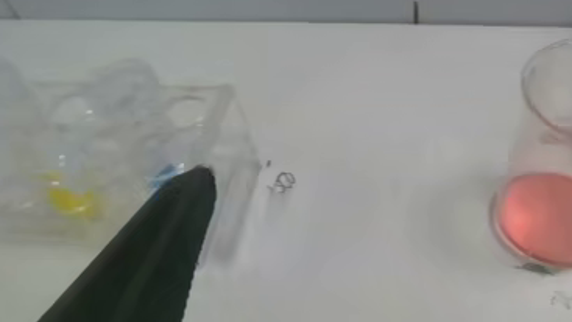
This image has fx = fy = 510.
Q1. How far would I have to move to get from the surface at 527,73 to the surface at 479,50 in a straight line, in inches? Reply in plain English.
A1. From the surface at 527,73 to the surface at 479,50 it is 8 in.

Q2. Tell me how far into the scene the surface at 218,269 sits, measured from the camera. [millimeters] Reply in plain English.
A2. The surface at 218,269 lies at roughly 315 mm from the camera.

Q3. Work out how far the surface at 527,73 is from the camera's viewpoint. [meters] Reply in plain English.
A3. The distance from the camera to the surface at 527,73 is 0.24 m.

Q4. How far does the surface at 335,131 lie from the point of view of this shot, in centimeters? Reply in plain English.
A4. From the viewpoint of this photo, the surface at 335,131 is 38 cm away.

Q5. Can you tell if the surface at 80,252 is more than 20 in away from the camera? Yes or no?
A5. No.

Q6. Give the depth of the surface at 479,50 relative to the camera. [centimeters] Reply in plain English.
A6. Seen from the camera, the surface at 479,50 lies at a depth of 42 cm.

